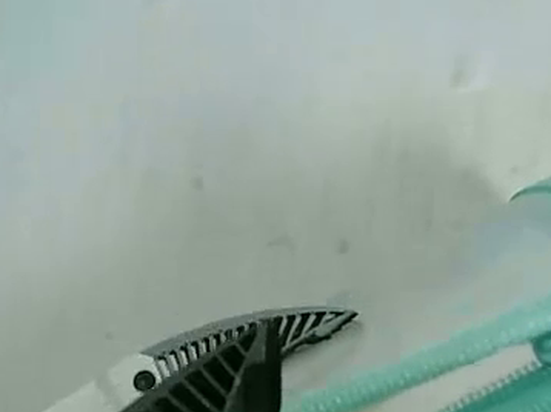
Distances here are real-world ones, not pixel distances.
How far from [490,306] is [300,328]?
8.6cm

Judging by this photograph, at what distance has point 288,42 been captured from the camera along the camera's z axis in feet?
1.291

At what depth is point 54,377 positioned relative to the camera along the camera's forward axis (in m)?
0.381

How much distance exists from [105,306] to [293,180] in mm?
125

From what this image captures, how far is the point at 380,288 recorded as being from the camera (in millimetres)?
327

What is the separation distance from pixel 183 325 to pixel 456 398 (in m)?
0.144

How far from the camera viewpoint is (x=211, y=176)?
38.5 centimetres

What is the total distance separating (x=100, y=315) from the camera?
15.07 inches

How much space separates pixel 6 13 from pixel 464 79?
1.027 feet

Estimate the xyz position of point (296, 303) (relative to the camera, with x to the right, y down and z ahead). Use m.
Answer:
(0.010, 0.048, 0.340)

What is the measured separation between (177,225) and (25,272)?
0.100 m

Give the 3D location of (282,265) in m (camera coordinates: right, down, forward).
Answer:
(0.003, 0.030, 0.351)

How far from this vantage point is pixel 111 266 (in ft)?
1.282

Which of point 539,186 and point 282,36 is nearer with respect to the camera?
point 539,186

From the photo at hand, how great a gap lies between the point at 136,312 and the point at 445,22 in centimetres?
22.3

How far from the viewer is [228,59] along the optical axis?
0.405 meters

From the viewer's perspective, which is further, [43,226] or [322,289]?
[43,226]

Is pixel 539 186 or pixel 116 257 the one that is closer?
pixel 539 186

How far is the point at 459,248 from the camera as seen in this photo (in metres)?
0.319

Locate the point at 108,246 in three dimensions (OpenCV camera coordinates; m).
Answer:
(-0.093, 0.023, 0.395)

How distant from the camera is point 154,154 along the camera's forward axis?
1.326 feet
